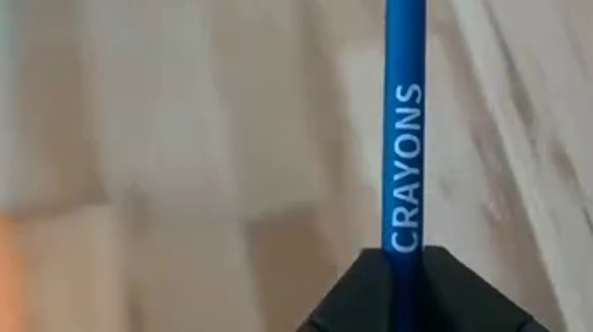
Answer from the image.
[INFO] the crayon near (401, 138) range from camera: 9.3 centimetres
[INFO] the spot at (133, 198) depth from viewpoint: 20.1 centimetres
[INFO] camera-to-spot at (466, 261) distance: 17.0 centimetres
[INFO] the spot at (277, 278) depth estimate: 18.1 centimetres
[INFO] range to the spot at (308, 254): 18.2 centimetres
